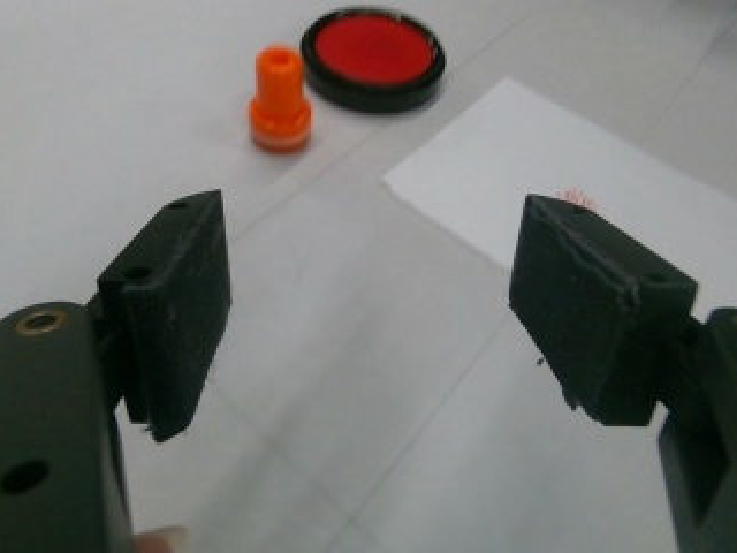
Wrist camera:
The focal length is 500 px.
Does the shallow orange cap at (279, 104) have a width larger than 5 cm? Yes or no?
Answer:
no
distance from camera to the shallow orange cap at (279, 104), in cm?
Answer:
I'd estimate 19.2 cm.
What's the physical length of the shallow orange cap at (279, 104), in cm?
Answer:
That's around 3.8 cm.
